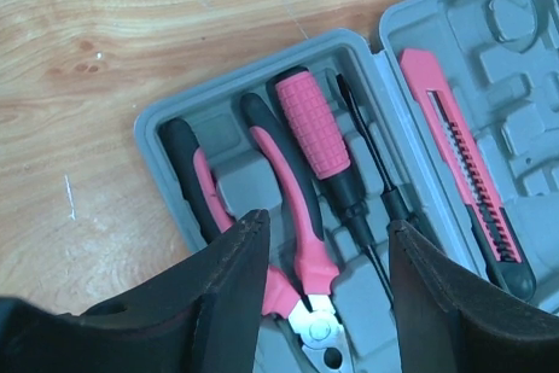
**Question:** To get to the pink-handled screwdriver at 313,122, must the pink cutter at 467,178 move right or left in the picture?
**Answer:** Left

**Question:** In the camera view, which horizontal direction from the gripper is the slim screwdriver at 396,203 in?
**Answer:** Right

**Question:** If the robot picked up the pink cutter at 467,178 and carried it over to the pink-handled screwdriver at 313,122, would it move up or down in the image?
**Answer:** Up

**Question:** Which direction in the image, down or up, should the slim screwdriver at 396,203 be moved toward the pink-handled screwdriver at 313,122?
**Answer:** Up

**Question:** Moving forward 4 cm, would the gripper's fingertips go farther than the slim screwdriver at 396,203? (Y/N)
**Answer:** N

